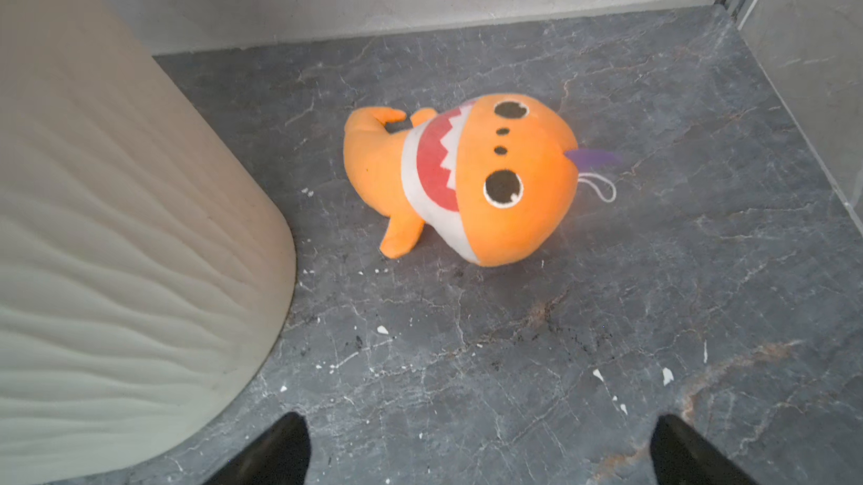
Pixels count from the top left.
[request] Can you confirm the jaws are lined up with the orange plush shark to within 1.3 inches? (yes/no)
[reply] Yes
[request] How much reach is still needed along the approach axis to get level with the orange plush shark in inches? Number only.
[reply] 5.8
